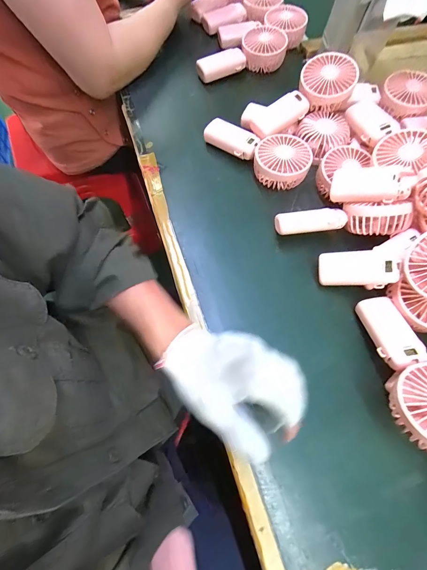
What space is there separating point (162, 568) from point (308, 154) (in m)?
0.541

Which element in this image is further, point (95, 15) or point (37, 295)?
point (95, 15)

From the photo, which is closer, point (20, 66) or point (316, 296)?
point (316, 296)

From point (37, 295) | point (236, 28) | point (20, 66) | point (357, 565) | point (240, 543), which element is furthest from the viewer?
point (236, 28)

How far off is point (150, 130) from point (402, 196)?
0.454 metres

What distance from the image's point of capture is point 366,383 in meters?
0.352

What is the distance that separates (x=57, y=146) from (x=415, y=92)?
74.3 cm

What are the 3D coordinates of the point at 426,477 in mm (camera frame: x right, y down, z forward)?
(243, 220, 315)

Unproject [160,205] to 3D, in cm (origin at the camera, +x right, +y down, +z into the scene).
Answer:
(-8.2, -12.2, 42.7)

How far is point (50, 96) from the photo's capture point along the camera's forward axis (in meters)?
0.573

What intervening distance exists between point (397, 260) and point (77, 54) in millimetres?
662

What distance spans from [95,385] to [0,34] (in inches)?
24.00

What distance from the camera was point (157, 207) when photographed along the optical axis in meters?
0.428

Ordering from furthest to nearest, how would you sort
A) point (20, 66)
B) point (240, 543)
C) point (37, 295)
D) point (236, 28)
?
point (236, 28), point (20, 66), point (240, 543), point (37, 295)

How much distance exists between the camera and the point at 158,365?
25.9 centimetres

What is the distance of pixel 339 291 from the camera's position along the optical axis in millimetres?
388

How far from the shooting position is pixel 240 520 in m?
0.454

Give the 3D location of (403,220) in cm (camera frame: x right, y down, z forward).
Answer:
(24.9, -8.4, 36.2)

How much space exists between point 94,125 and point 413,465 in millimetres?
852

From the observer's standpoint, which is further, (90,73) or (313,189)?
(90,73)

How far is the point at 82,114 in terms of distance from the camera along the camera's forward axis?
0.617 metres

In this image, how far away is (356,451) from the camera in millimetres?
321

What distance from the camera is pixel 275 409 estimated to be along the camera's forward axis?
0.235 m
